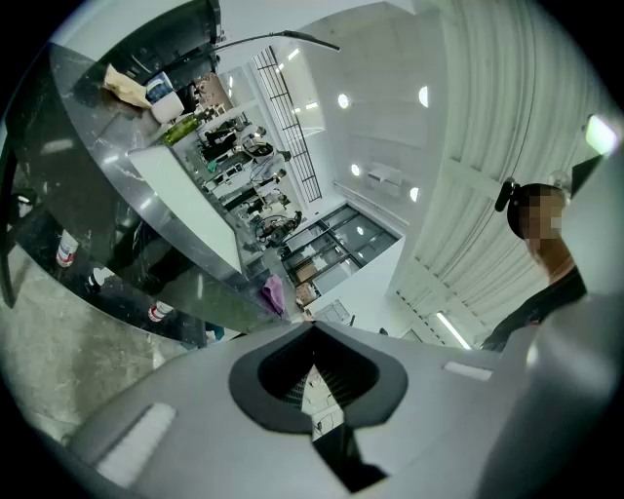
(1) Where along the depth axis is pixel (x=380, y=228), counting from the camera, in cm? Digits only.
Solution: 562.8
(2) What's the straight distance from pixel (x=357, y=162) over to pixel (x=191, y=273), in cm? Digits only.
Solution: 662.7
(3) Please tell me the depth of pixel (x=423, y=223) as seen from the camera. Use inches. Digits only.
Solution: 66.3
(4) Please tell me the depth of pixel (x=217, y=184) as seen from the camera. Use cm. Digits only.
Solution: 51.1
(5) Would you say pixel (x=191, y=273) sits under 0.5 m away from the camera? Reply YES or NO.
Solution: YES.
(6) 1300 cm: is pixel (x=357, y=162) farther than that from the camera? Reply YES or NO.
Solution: NO.
